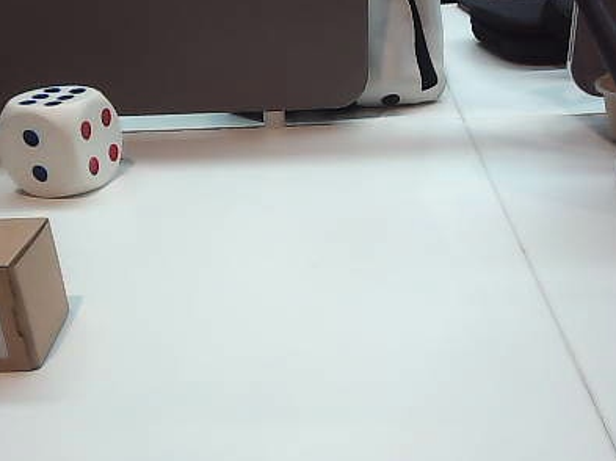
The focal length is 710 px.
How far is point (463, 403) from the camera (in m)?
0.358
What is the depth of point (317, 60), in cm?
73.5
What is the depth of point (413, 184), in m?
0.615
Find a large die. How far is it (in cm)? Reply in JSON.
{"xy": [58, 132], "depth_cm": 60.6}
